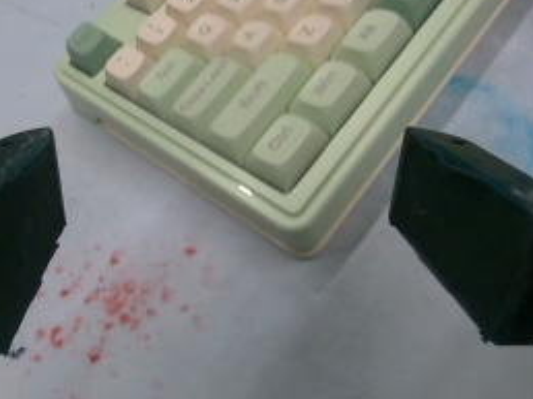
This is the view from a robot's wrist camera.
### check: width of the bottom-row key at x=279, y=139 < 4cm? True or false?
true

